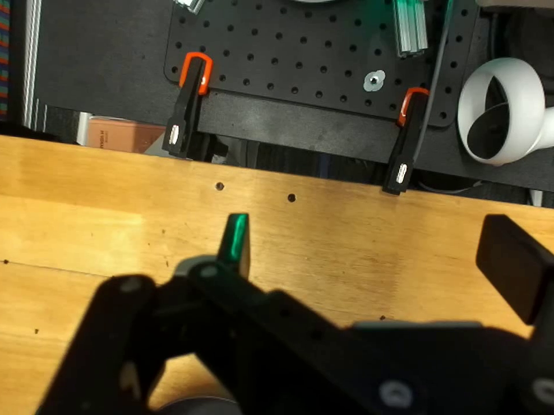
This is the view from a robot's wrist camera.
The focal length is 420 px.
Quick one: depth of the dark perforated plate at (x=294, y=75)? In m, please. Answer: 0.450
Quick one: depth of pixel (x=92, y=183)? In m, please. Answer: 0.503
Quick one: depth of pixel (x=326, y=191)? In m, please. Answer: 0.469
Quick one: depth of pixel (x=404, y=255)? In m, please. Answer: 0.462
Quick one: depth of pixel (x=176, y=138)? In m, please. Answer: 0.447
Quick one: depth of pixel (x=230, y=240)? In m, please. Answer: 0.134
